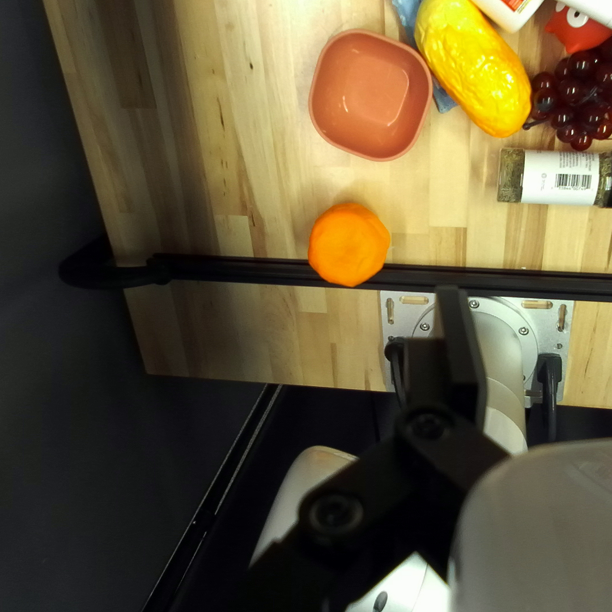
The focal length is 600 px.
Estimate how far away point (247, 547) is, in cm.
83.5
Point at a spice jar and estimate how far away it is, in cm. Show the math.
Location: (546, 177)
Endpoints: (566, 204), (569, 151)
Size in the image = √((569 - 566)² + (204 - 151)²) = 53 px
Physical size ≈ 4.1 cm
Distance from the camera = focal length × physical size / size in the image = 600 × 4.1 / 53 = 46.4 cm
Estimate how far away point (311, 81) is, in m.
0.514
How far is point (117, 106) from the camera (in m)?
0.551
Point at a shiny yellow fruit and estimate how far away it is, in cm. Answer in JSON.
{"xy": [475, 64], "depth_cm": 43.7}
